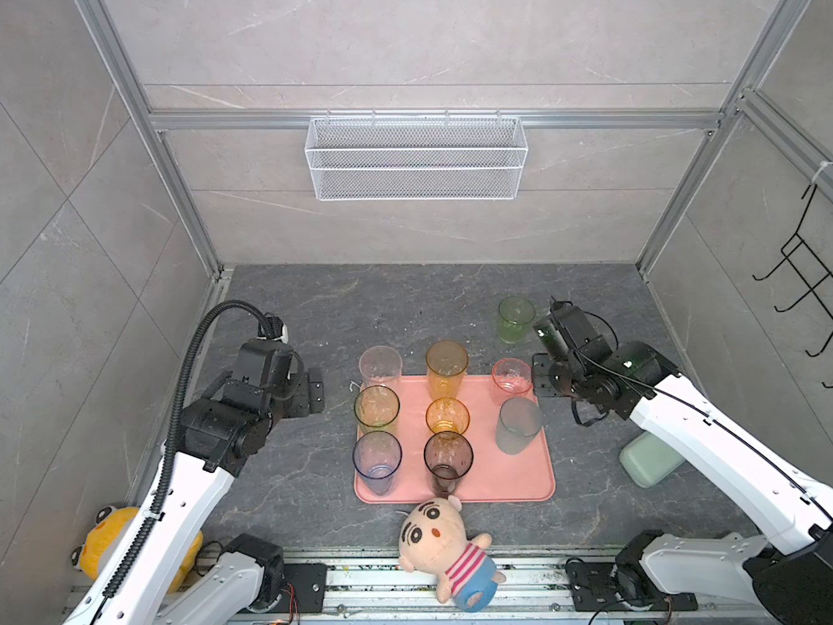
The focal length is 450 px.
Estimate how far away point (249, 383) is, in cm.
52.8
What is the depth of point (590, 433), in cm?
93.2
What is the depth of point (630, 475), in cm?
85.2
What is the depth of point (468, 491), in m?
0.851
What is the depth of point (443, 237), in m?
1.202
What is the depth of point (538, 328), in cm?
61.1
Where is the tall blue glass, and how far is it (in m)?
(379, 463), 0.857 m
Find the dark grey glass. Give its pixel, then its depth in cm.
(446, 464), 86.6 cm
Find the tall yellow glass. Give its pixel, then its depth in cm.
(445, 373), 85.4 cm
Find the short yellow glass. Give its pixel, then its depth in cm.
(444, 413), 91.0 cm
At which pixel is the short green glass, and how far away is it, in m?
(512, 325), 1.015 m
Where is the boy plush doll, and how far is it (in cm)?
(434, 528), 72.8 cm
